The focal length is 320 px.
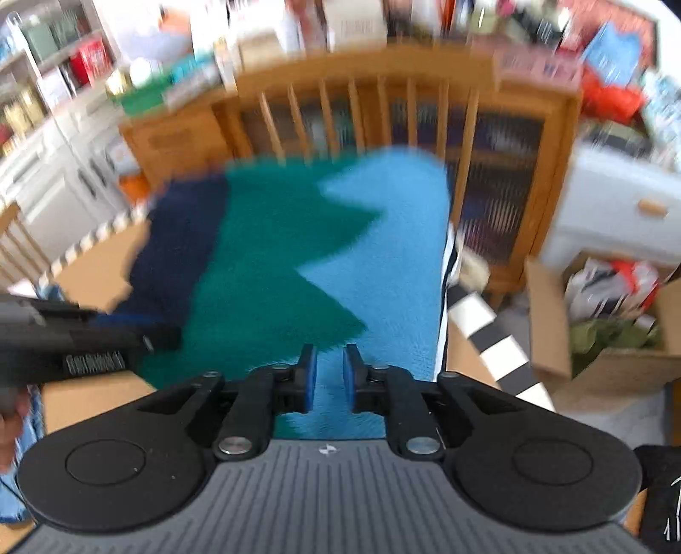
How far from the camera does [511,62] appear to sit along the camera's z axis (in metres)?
0.391

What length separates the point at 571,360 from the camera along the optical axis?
2.019 ft

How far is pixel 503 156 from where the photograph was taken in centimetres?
60.3

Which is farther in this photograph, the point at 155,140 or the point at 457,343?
the point at 155,140

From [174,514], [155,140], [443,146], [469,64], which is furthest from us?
[155,140]

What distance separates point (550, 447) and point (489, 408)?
0.087ft

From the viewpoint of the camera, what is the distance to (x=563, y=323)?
2.156 ft

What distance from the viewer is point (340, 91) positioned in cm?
56.0

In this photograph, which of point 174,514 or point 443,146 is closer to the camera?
point 174,514

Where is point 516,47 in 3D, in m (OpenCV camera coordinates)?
(0.305, -0.401, 0.360)

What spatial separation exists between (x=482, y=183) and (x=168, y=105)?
0.854 m

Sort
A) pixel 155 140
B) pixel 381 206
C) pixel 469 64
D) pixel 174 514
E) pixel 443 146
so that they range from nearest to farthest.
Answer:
pixel 174 514, pixel 381 206, pixel 469 64, pixel 443 146, pixel 155 140

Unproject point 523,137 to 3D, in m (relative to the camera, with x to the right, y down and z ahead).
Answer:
(0.397, -0.310, 0.538)

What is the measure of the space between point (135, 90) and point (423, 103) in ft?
2.626

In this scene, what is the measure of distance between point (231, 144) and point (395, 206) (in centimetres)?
72.4

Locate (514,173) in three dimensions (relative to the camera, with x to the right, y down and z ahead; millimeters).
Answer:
(412, -256, 619)

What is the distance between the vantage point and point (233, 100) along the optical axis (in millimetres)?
686

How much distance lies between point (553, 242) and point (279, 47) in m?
0.828

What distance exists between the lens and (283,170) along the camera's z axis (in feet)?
0.949

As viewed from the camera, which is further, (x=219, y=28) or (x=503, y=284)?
(x=503, y=284)

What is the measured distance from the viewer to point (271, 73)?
1.639 feet

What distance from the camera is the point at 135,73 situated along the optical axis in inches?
25.50

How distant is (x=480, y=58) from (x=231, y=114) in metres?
0.626
